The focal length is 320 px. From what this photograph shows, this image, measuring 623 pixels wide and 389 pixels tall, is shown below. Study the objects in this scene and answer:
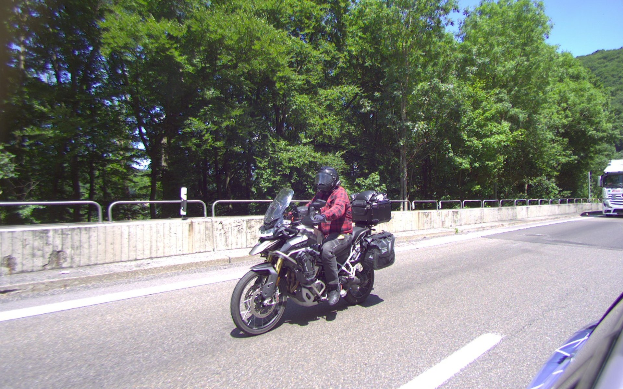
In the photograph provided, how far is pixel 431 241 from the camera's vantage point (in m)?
10.1

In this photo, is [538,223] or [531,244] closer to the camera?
[531,244]

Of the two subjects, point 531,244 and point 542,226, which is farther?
point 542,226

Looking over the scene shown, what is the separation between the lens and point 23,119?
1191 cm

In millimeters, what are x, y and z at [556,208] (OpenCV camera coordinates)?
(17449, 1228, 22533)

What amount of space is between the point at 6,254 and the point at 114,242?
1455 millimetres

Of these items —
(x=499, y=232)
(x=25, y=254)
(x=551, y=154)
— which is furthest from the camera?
(x=551, y=154)

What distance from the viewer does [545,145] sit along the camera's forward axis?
27.3 meters

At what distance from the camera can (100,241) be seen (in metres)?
5.81

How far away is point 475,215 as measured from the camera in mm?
15286

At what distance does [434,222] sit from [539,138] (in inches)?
932

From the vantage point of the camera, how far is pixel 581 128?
38511 millimetres

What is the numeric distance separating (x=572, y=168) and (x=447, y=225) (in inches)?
1635

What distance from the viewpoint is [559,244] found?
954cm

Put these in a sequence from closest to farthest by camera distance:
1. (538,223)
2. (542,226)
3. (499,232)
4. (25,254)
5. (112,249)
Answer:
(25,254) → (112,249) → (499,232) → (542,226) → (538,223)

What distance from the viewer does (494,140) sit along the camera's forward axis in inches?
804

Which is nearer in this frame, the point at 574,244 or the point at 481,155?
the point at 574,244

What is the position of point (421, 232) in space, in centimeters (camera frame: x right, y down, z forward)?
(391, 139, 1106)

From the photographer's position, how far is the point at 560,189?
38735 millimetres

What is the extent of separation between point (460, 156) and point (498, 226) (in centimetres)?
750

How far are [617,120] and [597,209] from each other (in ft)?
48.3

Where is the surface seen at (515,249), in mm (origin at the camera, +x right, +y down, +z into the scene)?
(5608, 1513, 8678)

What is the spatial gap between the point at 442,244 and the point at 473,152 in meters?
15.1
